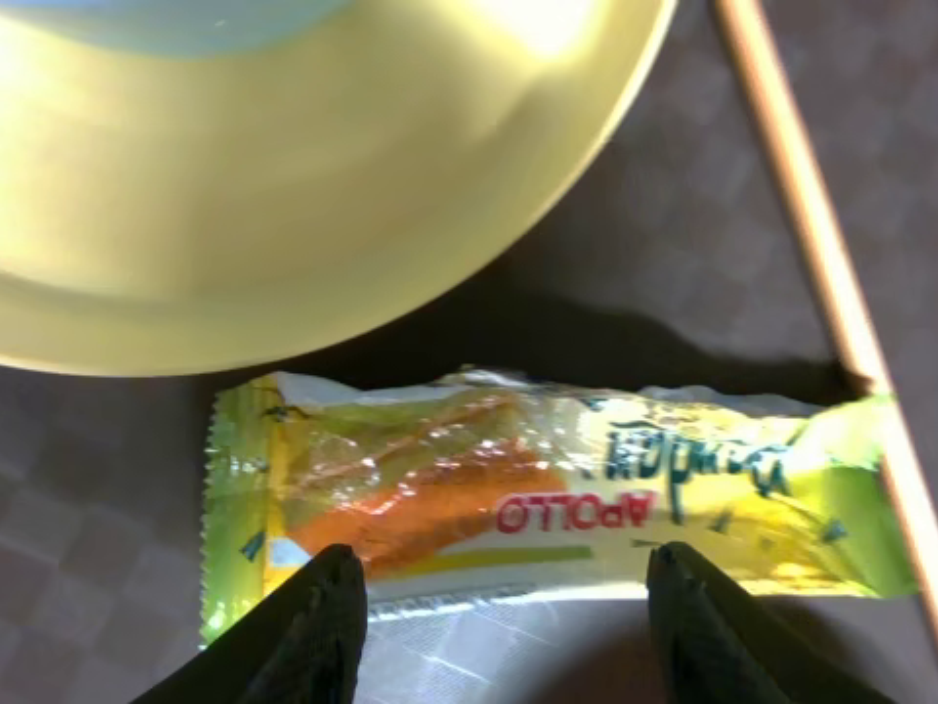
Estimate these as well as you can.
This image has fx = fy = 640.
Prompt: In this image, how far are the gripper's fingertips from the wrapper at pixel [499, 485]? Use inches.
Response: 1.3 inches

